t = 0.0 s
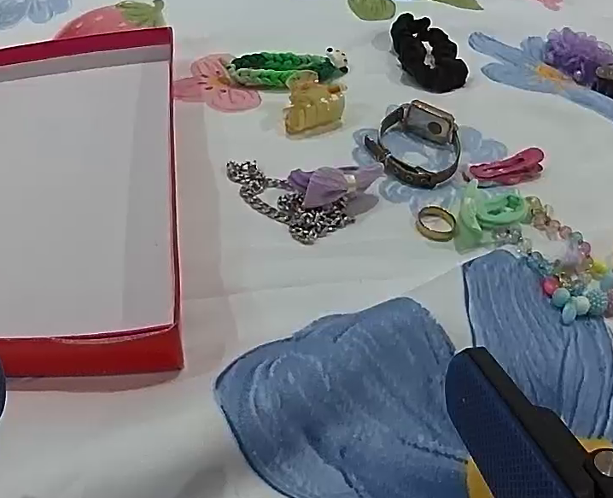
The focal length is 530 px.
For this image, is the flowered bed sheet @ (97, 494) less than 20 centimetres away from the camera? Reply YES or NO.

YES

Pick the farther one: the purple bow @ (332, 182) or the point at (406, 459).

purple bow @ (332, 182)

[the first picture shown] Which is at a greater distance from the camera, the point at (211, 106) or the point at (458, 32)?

point at (458, 32)

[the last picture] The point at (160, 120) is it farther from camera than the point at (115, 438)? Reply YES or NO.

YES

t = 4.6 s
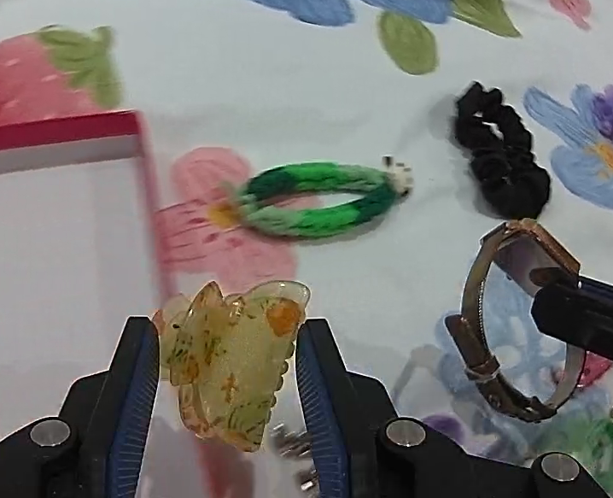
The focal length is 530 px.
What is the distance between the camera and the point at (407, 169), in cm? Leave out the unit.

26.7

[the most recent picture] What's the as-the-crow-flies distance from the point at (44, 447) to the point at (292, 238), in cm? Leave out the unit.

17.9

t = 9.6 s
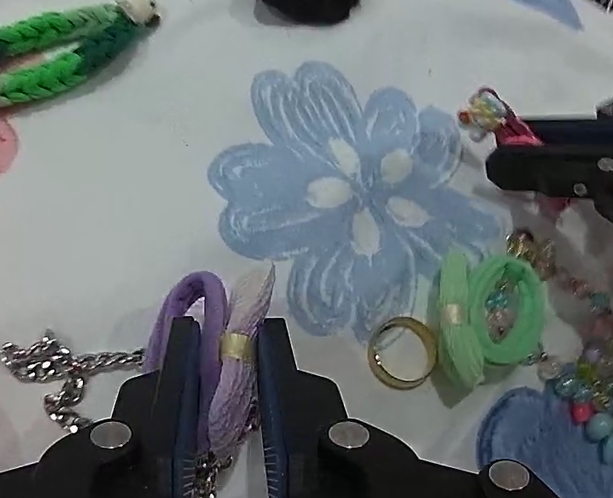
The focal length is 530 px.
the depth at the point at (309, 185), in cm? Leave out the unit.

18.6

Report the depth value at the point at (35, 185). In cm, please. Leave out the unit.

15.9

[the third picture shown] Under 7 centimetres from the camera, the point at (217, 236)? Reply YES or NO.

NO

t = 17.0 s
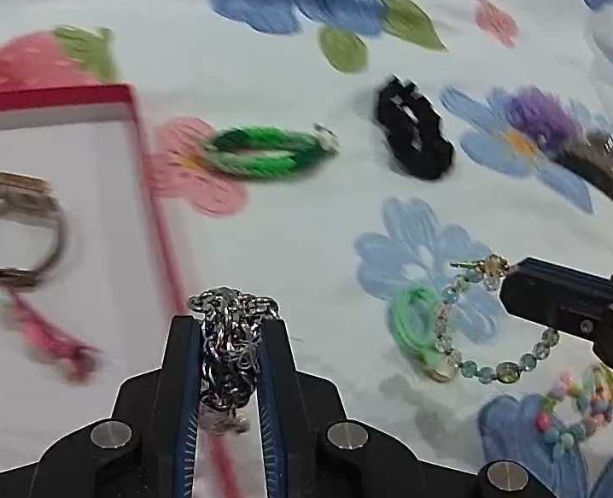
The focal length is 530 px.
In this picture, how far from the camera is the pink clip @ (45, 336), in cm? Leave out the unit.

21.2

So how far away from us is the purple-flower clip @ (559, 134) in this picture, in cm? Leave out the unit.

46.4

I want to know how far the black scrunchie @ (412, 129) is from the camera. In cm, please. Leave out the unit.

37.7

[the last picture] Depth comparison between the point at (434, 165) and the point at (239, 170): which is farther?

point at (434, 165)

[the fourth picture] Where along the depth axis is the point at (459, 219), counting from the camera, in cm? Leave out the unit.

36.4

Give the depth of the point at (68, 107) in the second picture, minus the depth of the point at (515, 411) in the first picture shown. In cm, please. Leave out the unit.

15.6

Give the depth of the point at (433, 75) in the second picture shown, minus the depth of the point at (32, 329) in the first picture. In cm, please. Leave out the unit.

12.4

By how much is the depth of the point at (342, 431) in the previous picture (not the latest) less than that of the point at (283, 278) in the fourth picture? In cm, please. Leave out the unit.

20.6

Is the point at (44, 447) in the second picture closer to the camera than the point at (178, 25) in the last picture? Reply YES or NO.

YES

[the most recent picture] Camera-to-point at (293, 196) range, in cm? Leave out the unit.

32.6

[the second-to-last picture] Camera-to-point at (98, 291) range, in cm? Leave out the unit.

15.1

